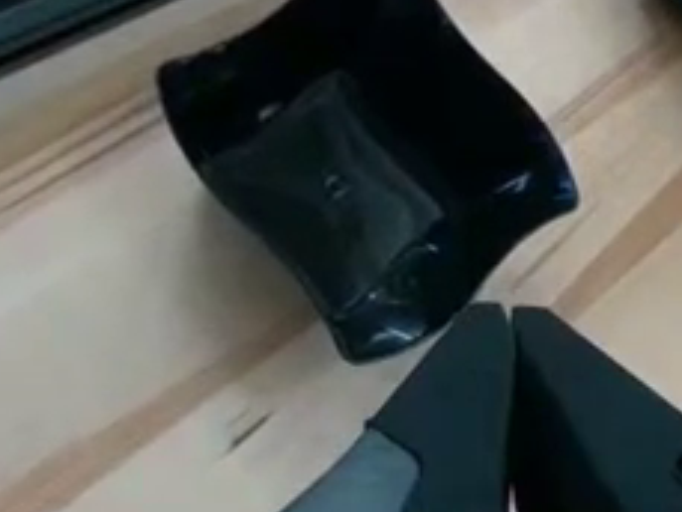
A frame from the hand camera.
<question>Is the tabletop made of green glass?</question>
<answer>No, it's pale wood-grain.</answer>
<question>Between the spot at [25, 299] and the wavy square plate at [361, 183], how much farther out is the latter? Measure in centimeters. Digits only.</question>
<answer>3.8</answer>
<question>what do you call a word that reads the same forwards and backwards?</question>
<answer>A palindrome</answer>
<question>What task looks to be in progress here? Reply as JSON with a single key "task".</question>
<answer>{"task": "gripping or releasing a dish by its edge"}</answer>
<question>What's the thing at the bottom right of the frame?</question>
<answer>It's the dark fingers of the gripper.</answer>
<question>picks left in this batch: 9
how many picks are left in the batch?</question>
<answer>9 picks</answer>
